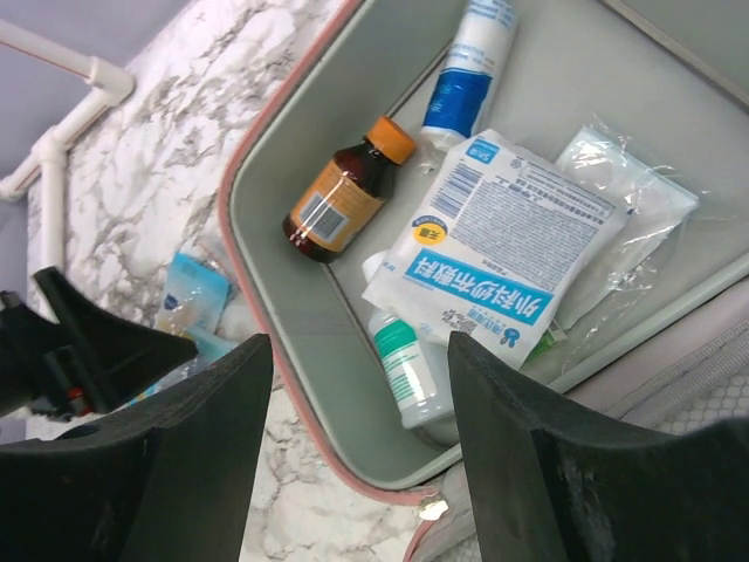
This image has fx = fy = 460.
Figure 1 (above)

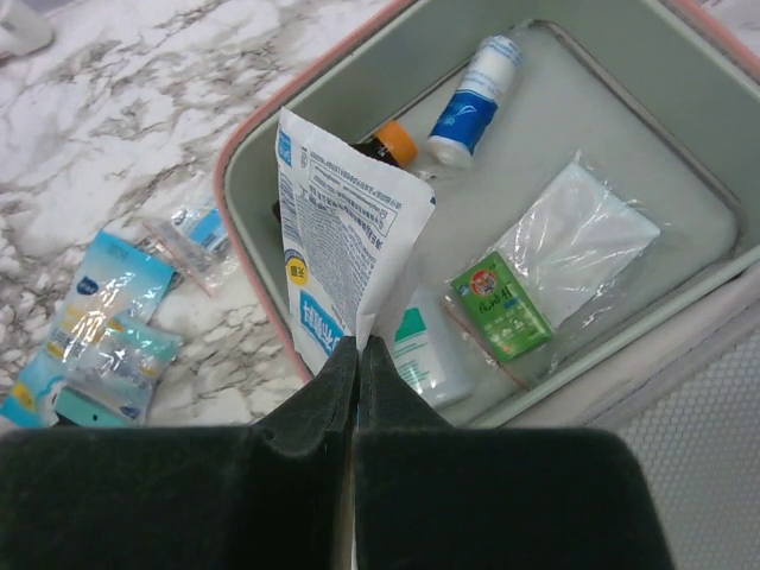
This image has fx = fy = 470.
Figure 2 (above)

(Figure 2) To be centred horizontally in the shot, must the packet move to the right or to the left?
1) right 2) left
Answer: 1
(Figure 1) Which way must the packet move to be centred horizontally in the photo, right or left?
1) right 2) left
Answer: 2
